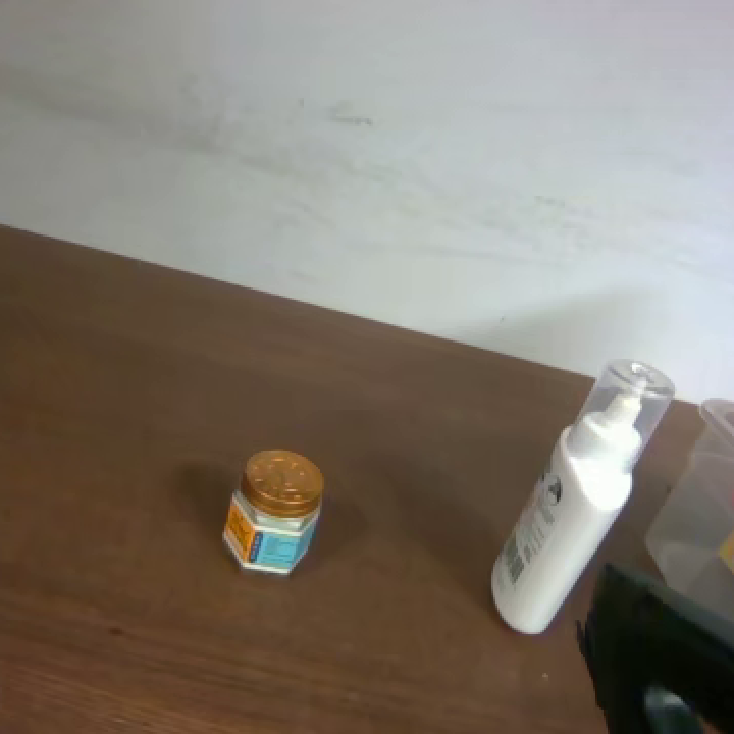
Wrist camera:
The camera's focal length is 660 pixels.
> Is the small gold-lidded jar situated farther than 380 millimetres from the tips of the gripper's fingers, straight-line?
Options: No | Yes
No
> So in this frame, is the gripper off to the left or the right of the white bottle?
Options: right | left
left
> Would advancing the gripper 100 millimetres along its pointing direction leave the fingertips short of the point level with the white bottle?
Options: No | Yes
Yes
